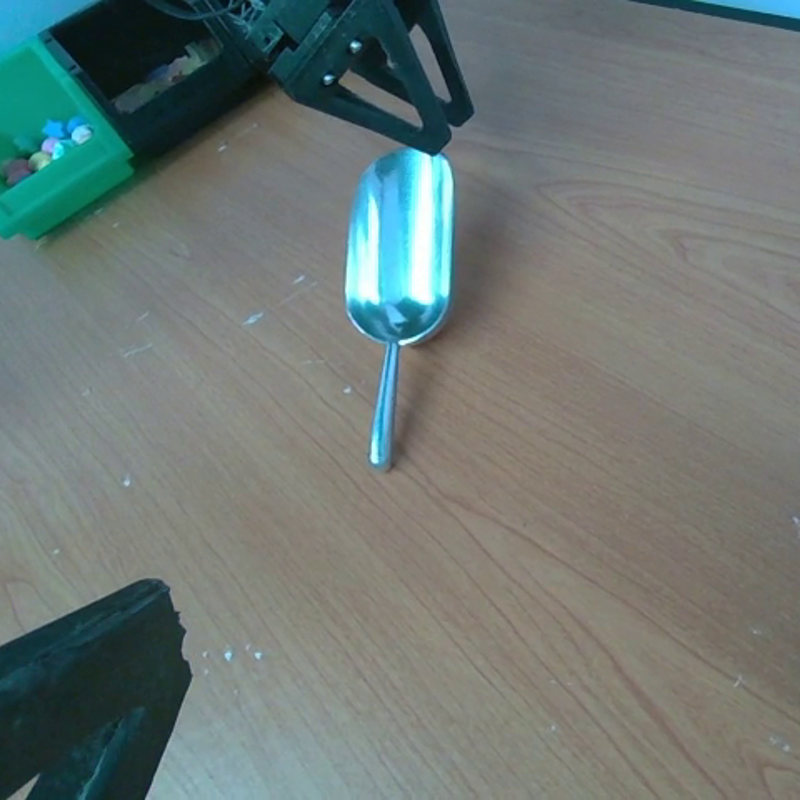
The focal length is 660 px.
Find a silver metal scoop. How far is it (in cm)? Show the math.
Position in the image: (397, 284)
Endpoints: (348, 307), (448, 310)
Apparent size = sqrt((448 - 348)^2 + (310 - 307)^2) = 100 px
True size ≈ 5.3 cm
Distance from the camera = focal length * true size / apparent size = 660 * 5.3 / 100 = 35.0 cm
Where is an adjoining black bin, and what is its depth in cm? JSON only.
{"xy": [115, 45], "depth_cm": 61.6}
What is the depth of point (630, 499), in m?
0.28
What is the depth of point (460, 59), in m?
0.53
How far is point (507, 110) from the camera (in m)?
0.47
